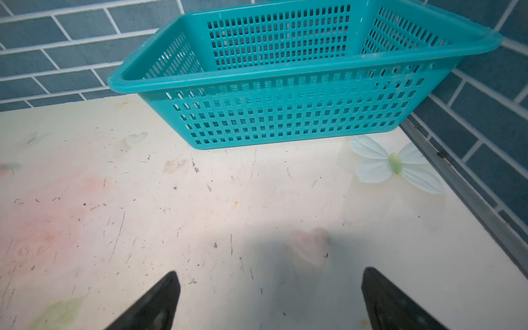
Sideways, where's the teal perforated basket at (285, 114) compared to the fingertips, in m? About 0.020 m to the right.
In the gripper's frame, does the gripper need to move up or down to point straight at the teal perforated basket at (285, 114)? Go up.
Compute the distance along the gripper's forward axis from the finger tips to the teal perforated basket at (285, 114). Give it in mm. About 149 mm, forward only.
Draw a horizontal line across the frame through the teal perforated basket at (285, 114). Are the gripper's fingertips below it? Yes.
